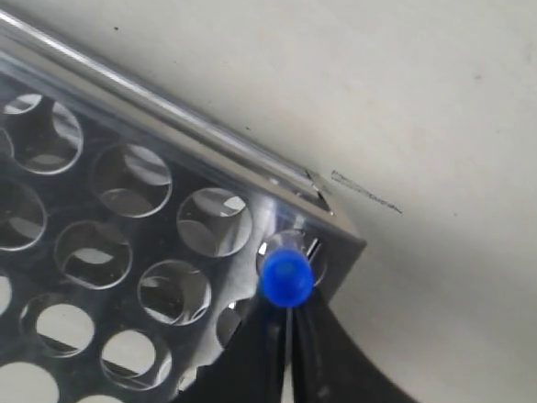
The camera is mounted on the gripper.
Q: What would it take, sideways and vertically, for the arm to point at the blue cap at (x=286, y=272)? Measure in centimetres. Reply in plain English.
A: To aim the arm at the blue cap at (x=286, y=272), jog it 0cm left and 2cm up.
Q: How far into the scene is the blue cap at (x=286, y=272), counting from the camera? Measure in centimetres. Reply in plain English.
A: The z-distance from the camera to the blue cap at (x=286, y=272) is 10cm.
